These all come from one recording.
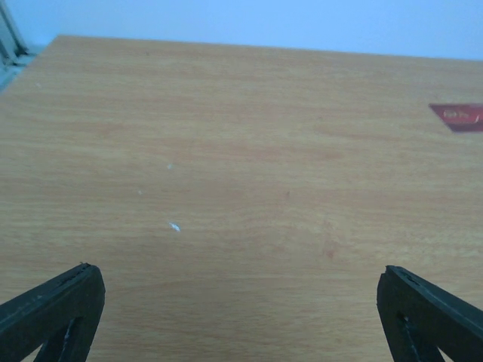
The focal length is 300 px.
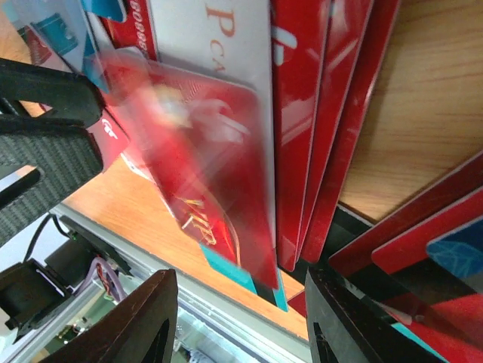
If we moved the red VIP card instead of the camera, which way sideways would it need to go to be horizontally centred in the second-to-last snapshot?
left
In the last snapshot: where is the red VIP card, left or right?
right
